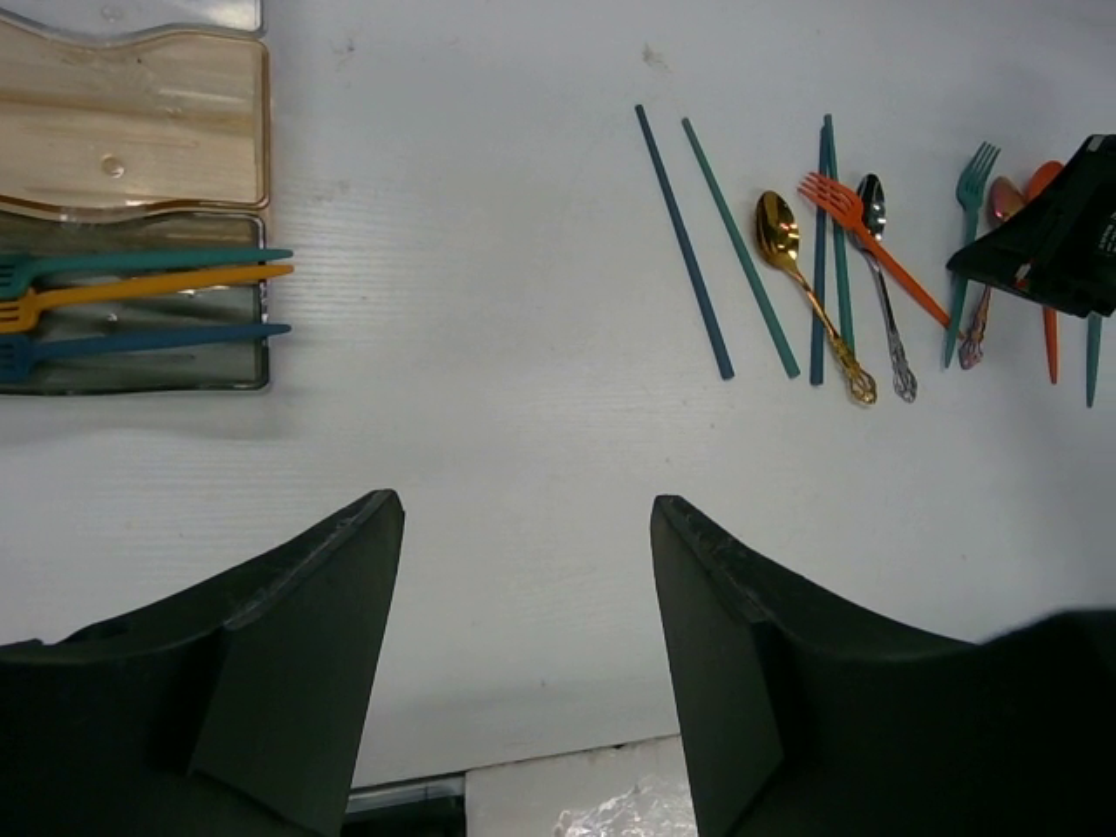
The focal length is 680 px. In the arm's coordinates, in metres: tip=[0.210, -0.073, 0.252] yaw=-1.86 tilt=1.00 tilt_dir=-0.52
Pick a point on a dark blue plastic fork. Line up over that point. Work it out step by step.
Dark blue plastic fork: pixel (25, 358)
Going straight down, the gripper lands at: (399, 489)
Gap right in the image: about -0.177 m
Gap up in the image: about 0.062 m
Image right, in the arm's axes = (cos(yaw), sin(yaw)) = (cos(-1.86), sin(-1.86)) = (-0.285, -0.958)
Image up, in the arm's axes = (-sin(yaw), cos(yaw)) = (0.958, -0.285)
Move = gap right * image right + gap up * image up = -0.177 * (-0.285, -0.958) + 0.062 * (0.958, -0.285) = (0.110, 0.152) m
Target = tip + move = (0.210, -0.073) + (0.110, 0.152) = (0.320, 0.079) m
Length of the move = sqrt(0.110^2 + 0.152^2) = 0.188 m
Lined up before moving (within 0.02 m)? 0.188 >= 0.02, so no
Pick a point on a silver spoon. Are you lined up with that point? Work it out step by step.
Silver spoon: pixel (869, 190)
Going straight down, the gripper lands at: (399, 489)
Gap right in the image: about 0.313 m
Gap up in the image: about 0.207 m
Image right, in the arm's axes = (cos(yaw), sin(yaw)) = (cos(-1.86), sin(-1.86)) = (-0.285, -0.958)
Image up, in the arm's axes = (-sin(yaw), cos(yaw)) = (0.958, -0.285)
Move = gap right * image right + gap up * image up = 0.313 * (-0.285, -0.958) + 0.207 * (0.958, -0.285) = (0.109, -0.359) m
Target = tip + move = (0.210, -0.073) + (0.109, -0.359) = (0.319, -0.432) m
Length of the move = sqrt(0.109^2 + (-0.359)^2) = 0.375 m
Lined up (within 0.02 m)? 0.375 >= 0.02, so no
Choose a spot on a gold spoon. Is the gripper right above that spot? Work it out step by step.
Gold spoon: pixel (776, 231)
Going straight down, the gripper lands at: (399, 489)
Gap right in the image: about 0.236 m
Gap up in the image: about 0.168 m
Image right, in the arm's axes = (cos(yaw), sin(yaw)) = (cos(-1.86), sin(-1.86)) = (-0.285, -0.958)
Image up, in the arm's axes = (-sin(yaw), cos(yaw)) = (0.958, -0.285)
Move = gap right * image right + gap up * image up = 0.236 * (-0.285, -0.958) + 0.168 * (0.958, -0.285) = (0.094, -0.274) m
Target = tip + move = (0.210, -0.073) + (0.094, -0.274) = (0.304, -0.347) m
Length of the move = sqrt(0.094^2 + (-0.274)^2) = 0.290 m
Lined up (within 0.02 m)? 0.290 >= 0.02, so no
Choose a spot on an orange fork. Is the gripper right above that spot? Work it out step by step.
Orange fork: pixel (820, 190)
Going straight down, the gripper lands at: (399, 489)
Gap right in the image: about 0.284 m
Gap up in the image: about 0.207 m
Image right, in the arm's axes = (cos(yaw), sin(yaw)) = (cos(-1.86), sin(-1.86)) = (-0.285, -0.958)
Image up, in the arm's axes = (-sin(yaw), cos(yaw)) = (0.958, -0.285)
Move = gap right * image right + gap up * image up = 0.284 * (-0.285, -0.958) + 0.207 * (0.958, -0.285) = (0.117, -0.331) m
Target = tip + move = (0.210, -0.073) + (0.117, -0.331) = (0.327, -0.404) m
Length of the move = sqrt(0.117^2 + (-0.331)^2) = 0.351 m
Lined up (within 0.02 m)? 0.351 >= 0.02, so no
